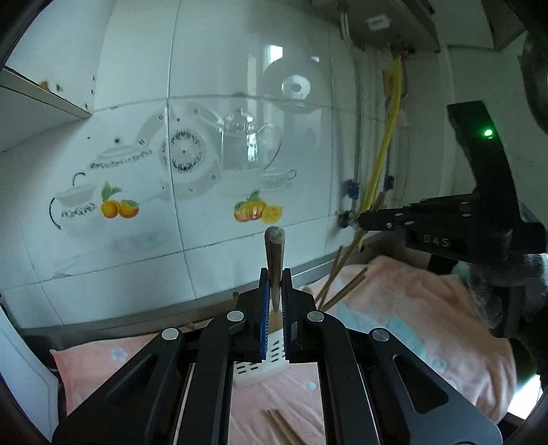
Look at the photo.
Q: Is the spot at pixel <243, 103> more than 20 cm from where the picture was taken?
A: Yes
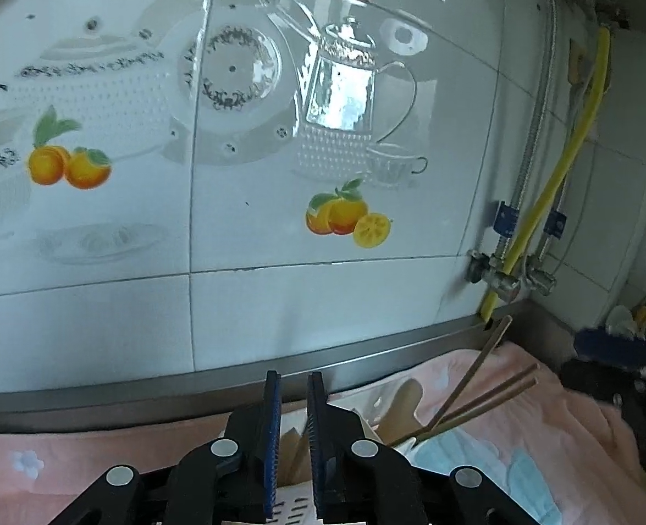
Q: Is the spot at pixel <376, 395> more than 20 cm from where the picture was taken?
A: Yes
